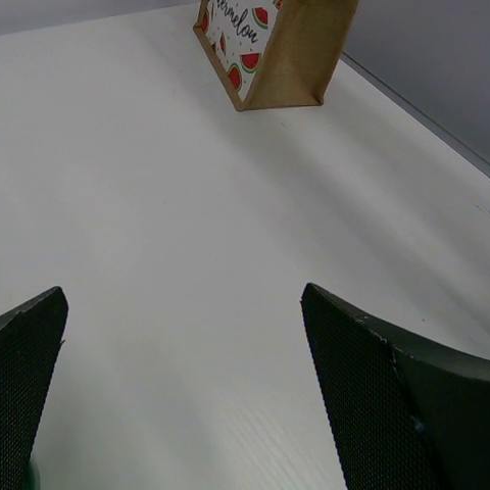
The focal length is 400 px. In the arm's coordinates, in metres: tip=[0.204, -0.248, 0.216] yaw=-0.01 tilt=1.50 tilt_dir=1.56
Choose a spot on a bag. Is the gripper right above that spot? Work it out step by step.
Bag: at (277, 53)
Going straight down, the gripper lands at: (149, 418)
Offset right in the image ≈ 0.128 m
Offset up in the image ≈ 0.406 m
Image right, in the arm's axes = (cos(yaw), sin(yaw)) = (cos(-0.01), sin(-0.01)) = (1.000, -0.010)
Image up, in the arm's axes = (-sin(yaw), cos(yaw)) = (0.010, 1.000)
Move = offset right × image right + offset up × image up = 0.128 × (1.000, -0.010) + 0.406 × (0.010, 1.000) = (0.132, 0.405) m
Goal = tip + move = (0.204, -0.248) + (0.132, 0.405) = (0.336, 0.157) m
Distance to move = √(0.132² + 0.405²) = 0.426 m
Lined up (within 0.02 m)? 0.426 ≥ 0.02, so no
